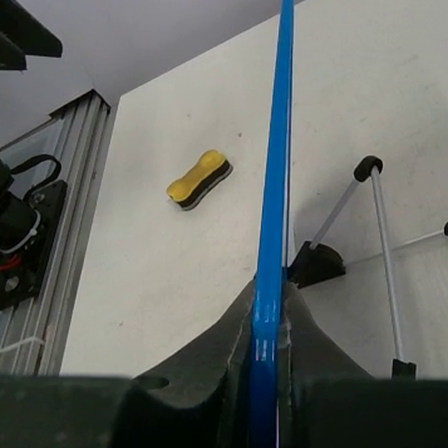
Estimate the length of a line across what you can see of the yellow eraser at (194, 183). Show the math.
Physical size: about 7.1 cm
Edges: (176, 201), (224, 156)
Size in the image = sqrt((224 - 176)^2 + (201 - 156)^2) = 66 px
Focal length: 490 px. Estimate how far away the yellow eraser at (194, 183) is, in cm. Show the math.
Depth = focal length * physical size / size in the image = 490 * 7.1 / 66 = 52.7 cm
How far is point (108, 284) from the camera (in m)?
0.514
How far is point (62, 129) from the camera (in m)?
0.820
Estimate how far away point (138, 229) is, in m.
0.550
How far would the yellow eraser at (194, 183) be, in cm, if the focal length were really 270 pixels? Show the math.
Depth = focal length * physical size / size in the image = 270 * 7.1 / 66 = 29.0 cm
